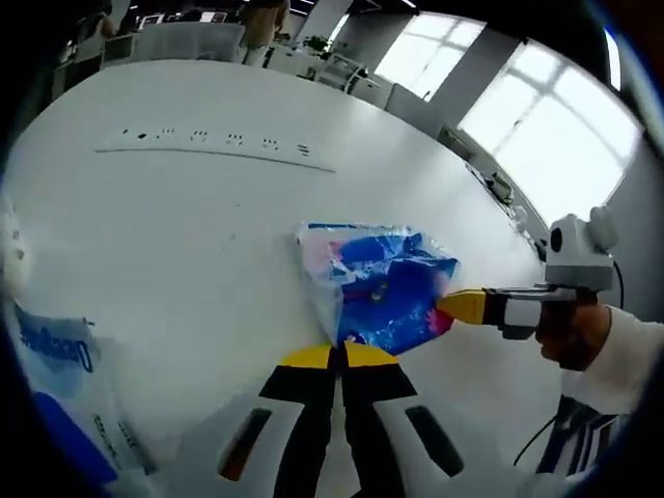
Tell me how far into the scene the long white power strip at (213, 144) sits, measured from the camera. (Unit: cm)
approx. 18.0 cm
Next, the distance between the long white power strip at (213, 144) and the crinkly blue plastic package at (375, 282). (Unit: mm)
approx. 202 mm
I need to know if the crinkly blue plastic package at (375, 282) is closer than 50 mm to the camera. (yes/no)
no
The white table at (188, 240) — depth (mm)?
approx. 117 mm
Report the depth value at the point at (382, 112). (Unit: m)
approx. 0.717 m
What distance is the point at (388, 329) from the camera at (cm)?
approx. 13.2 cm
